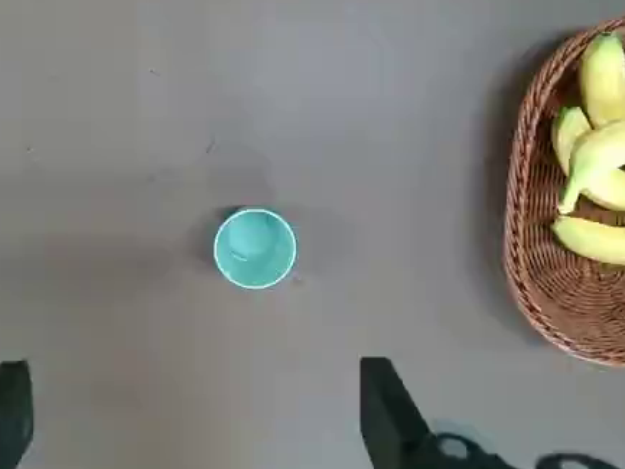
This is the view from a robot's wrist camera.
The physical width of the green cup comes out to 0.083 meters.
The depth at the green cup is 0.600 meters.
